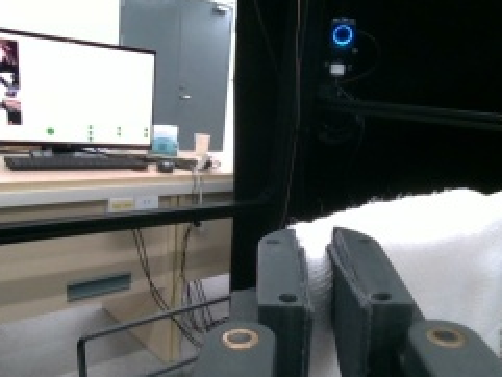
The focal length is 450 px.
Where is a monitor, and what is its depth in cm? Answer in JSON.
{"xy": [59, 90], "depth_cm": 151.9}
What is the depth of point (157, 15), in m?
4.315
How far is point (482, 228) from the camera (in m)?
0.156
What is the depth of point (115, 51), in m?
1.581
